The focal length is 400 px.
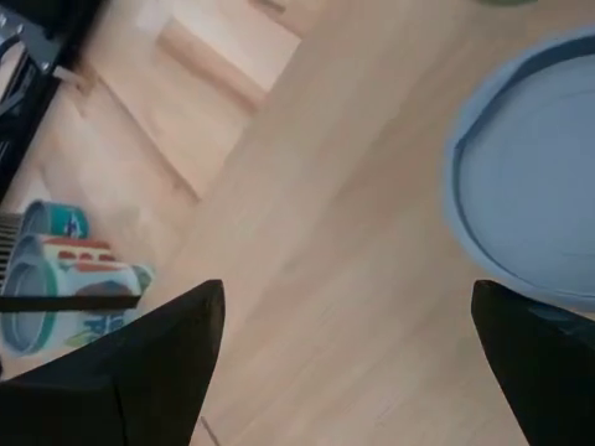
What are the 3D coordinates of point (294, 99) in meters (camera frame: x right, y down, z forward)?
(-0.001, -0.064, 0.209)

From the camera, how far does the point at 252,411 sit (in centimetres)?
19.6

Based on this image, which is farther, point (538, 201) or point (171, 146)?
point (171, 146)

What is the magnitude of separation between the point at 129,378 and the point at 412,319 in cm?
12.1

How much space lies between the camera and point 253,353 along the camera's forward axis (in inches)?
7.91

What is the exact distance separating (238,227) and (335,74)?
9.3cm

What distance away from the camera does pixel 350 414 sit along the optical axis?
16.8 centimetres

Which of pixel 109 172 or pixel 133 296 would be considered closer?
pixel 133 296

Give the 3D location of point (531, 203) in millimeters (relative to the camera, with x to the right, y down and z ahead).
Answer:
(56, -5, 94)

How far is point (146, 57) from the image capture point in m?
0.377

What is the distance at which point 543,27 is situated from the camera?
146mm

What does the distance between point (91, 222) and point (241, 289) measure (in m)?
0.249

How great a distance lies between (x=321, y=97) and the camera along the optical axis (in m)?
0.199

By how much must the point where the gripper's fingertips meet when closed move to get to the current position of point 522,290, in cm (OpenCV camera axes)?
(3.7, -0.3, -1.8)

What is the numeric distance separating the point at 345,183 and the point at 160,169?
20.9 cm

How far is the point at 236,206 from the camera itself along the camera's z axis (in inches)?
8.73

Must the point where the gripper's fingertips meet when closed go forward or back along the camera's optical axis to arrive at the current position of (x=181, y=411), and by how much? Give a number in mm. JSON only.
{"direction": "back", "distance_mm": 27}

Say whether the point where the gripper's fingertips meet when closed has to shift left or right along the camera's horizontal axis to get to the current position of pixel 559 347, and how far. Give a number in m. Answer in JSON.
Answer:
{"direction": "right", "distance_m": 0.033}

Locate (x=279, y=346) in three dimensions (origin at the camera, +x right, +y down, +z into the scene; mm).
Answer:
(-8, 59, 193)

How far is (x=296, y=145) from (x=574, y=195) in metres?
0.135

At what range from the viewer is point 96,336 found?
0.918 feet

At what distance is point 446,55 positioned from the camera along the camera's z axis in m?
0.166

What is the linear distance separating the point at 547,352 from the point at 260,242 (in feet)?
0.490

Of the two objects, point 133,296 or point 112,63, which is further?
point 112,63

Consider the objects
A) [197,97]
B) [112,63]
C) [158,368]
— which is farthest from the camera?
[112,63]

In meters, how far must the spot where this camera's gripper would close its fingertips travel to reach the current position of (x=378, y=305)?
0.064

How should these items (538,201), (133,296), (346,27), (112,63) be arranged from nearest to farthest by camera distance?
(538,201) < (346,27) < (133,296) < (112,63)
